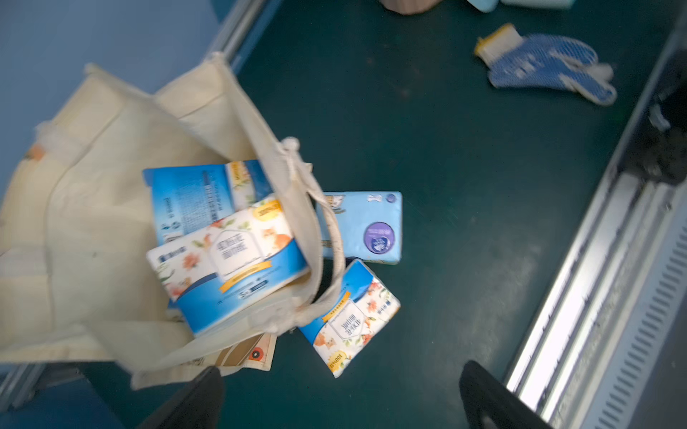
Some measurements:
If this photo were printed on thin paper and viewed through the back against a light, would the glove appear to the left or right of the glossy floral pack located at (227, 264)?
left
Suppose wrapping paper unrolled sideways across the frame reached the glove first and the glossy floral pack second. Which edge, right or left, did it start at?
right
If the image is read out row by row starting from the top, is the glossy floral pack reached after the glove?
yes
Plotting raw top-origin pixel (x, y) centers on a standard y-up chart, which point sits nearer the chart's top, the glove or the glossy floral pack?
the glossy floral pack
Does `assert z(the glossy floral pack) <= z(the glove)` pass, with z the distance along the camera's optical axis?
yes
